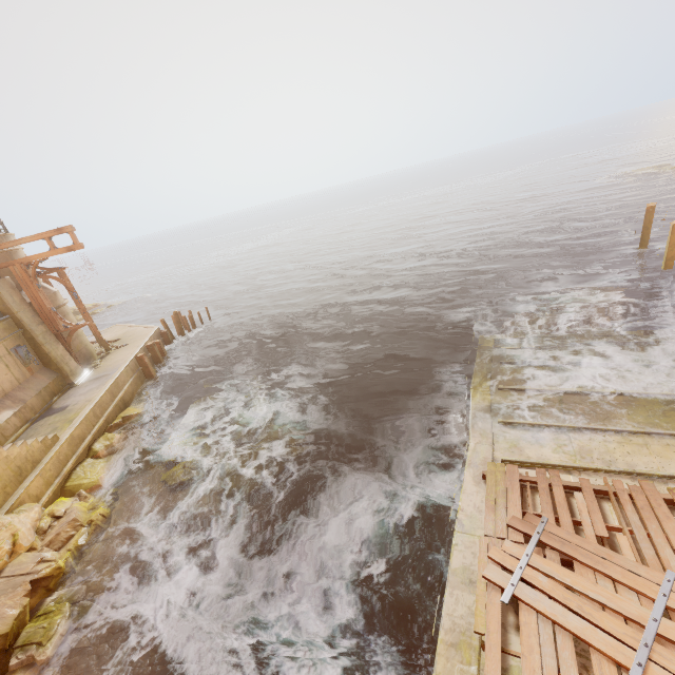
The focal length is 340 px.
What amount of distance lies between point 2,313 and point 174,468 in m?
10.5

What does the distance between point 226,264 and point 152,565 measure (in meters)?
55.2

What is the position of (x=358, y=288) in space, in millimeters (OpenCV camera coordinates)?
(1677, -3998, 27516)

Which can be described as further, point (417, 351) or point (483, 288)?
point (483, 288)

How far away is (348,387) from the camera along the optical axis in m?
14.6

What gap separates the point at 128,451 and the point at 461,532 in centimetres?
1270

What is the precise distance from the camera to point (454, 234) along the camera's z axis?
122 feet

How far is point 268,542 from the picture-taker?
8539 millimetres

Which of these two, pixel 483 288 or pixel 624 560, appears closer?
pixel 624 560

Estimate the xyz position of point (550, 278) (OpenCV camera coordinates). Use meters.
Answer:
(12.68, -3.49, 20.14)

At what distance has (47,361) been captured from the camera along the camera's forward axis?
50.0ft

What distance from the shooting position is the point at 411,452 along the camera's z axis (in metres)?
10.3

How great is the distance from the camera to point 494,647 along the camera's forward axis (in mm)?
4547

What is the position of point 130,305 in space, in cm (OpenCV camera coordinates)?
(-2610, -405, 4250)

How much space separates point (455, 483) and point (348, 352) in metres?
9.73

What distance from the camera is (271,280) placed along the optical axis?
3819 centimetres

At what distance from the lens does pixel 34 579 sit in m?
7.64

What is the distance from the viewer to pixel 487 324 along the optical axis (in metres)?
16.9

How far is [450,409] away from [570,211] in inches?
1325

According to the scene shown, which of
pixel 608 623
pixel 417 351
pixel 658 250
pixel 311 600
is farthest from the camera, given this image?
pixel 658 250

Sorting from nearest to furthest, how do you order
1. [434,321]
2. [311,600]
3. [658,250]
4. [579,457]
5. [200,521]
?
[311,600]
[579,457]
[200,521]
[434,321]
[658,250]

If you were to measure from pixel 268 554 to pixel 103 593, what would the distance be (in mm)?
3855
